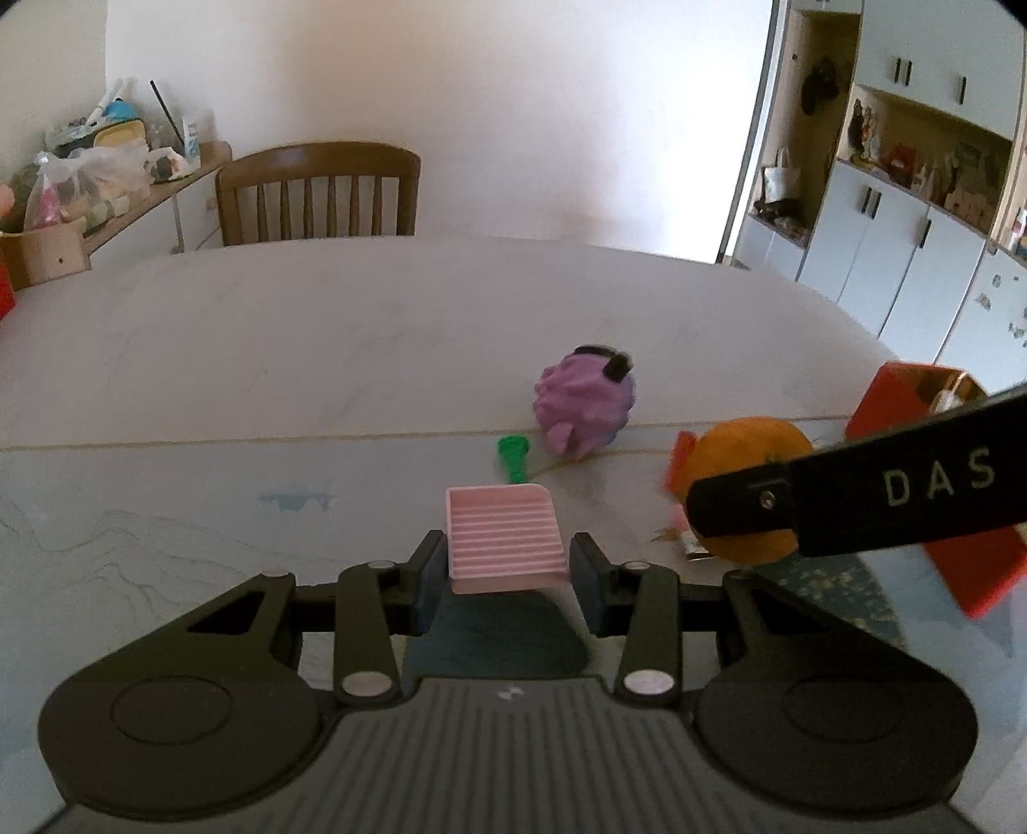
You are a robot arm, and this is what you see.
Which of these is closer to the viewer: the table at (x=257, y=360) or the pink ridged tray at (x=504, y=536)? the pink ridged tray
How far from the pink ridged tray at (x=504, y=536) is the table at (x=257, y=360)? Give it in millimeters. 217 millimeters
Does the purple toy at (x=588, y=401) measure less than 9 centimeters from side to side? yep
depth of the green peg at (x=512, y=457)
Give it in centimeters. 23.0 centimeters
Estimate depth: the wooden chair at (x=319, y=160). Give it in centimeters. 82.5 centimeters
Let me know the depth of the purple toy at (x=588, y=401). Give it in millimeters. 218 millimeters
